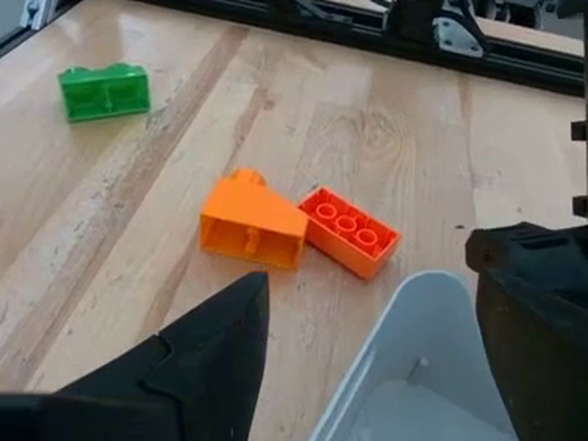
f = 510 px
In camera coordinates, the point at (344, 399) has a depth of 7.4 inches.
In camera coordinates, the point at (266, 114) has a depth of 17.3 inches.
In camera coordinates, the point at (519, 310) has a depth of 3.3 inches.
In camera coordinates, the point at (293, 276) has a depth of 12.4 inches.
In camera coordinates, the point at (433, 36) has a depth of 21.4 inches.
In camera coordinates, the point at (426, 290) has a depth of 8.7 inches.
